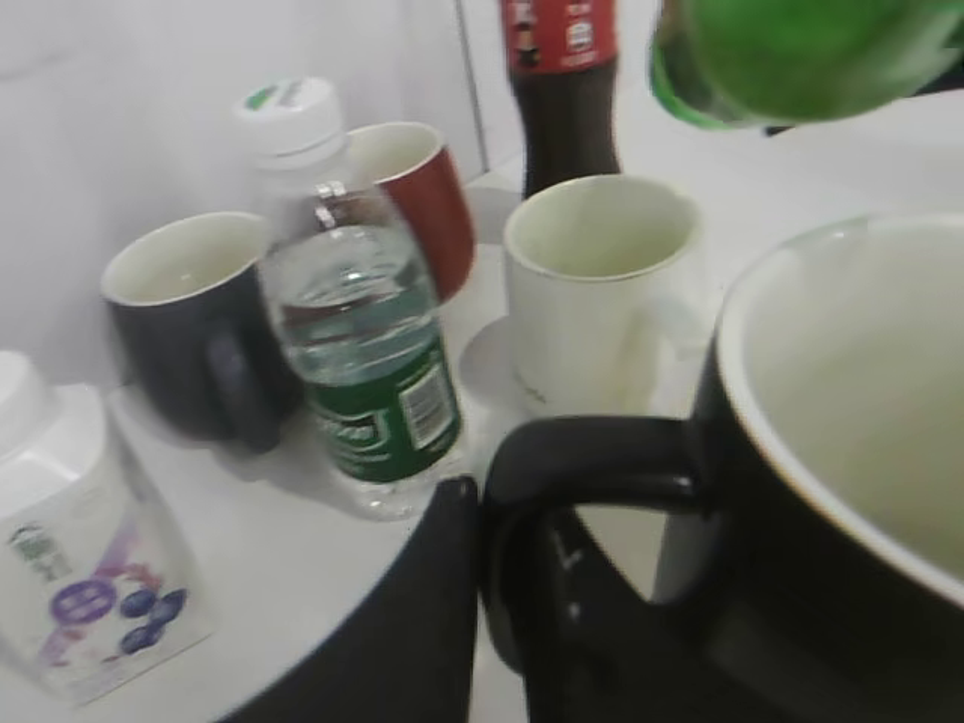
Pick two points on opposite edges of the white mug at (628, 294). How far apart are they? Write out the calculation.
Actual size: about 7.9 cm
Endpoints: (506, 297), (701, 293)
Apparent size = sqrt((701 - 506)^2 + (297 - 293)^2) = 195 px
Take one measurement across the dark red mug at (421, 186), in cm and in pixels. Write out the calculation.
Actual size: about 10.3 cm
Endpoints: (380, 124), (472, 265)
Apparent size = sqrt((472 - 380)^2 + (265 - 124)^2) = 168 px
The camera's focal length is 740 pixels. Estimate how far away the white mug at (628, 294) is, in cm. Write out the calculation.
Distance from the camera = focal length * actual size / apparent size = 740 * 7.9 / 195 = 30.0 cm
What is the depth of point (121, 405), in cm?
40.8
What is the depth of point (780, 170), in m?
0.49
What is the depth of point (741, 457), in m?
0.09
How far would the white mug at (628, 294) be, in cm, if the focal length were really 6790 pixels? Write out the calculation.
Distance from the camera = focal length * actual size / apparent size = 6790 * 7.9 / 195 = 275.1 cm
